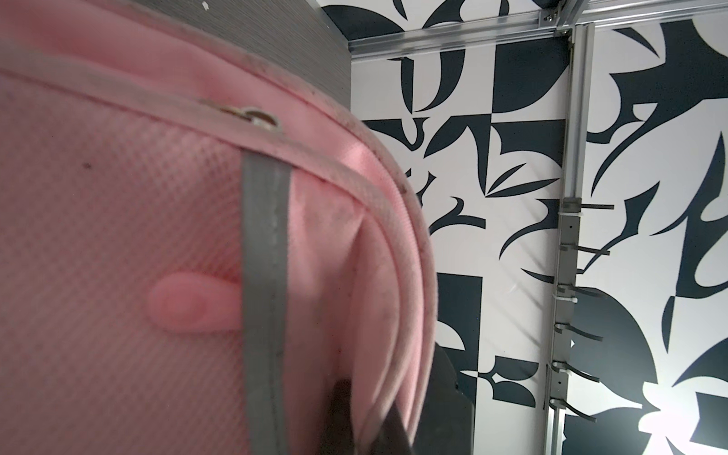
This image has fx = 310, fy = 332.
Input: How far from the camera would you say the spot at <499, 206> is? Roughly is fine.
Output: 65cm.
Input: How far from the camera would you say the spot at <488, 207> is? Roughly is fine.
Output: 66cm.
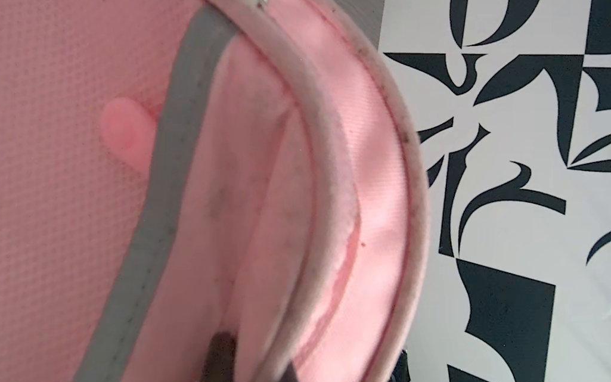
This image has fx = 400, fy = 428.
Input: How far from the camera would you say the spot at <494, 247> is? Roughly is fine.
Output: 72cm.
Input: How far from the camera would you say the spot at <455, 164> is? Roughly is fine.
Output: 74cm.
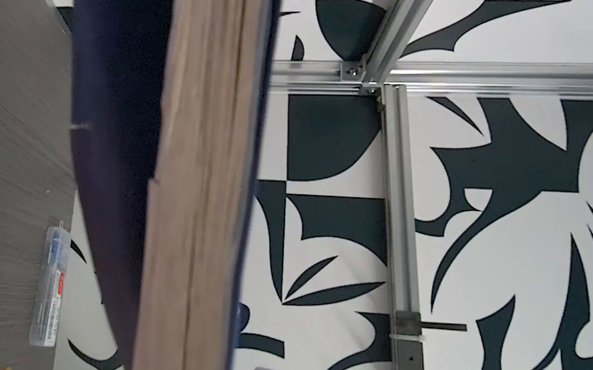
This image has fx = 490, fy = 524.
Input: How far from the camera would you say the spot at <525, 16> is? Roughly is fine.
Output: 66cm.
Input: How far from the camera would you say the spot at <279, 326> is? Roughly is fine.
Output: 68cm.
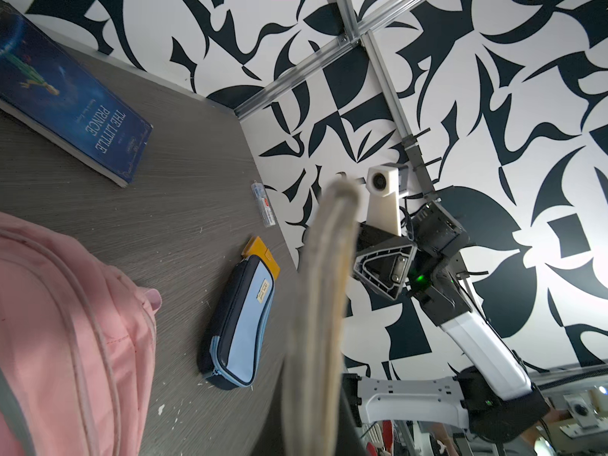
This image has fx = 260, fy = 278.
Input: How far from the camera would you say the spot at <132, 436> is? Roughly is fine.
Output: 25cm.
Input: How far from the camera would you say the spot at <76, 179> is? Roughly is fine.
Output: 33cm.
